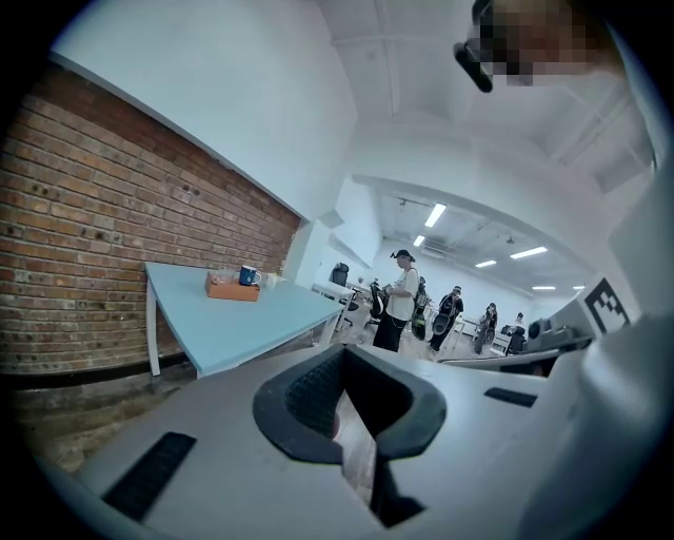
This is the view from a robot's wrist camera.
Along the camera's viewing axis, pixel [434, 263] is 5.24 m out.
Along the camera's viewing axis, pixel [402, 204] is 3.43 m out.
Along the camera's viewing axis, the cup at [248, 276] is 0.70 m out.
